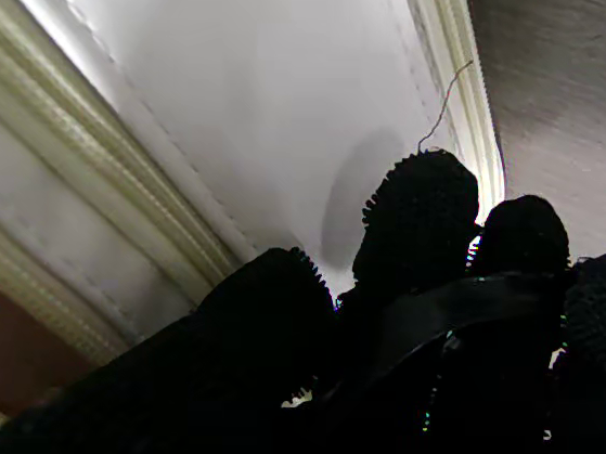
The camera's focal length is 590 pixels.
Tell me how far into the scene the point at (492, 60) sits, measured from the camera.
13.6cm
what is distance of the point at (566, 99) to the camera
13.1cm
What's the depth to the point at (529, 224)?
11.4cm
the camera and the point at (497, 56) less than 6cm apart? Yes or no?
No
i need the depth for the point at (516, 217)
11.6cm
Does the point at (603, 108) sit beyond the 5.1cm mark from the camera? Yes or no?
Yes
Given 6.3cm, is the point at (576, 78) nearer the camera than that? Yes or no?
No
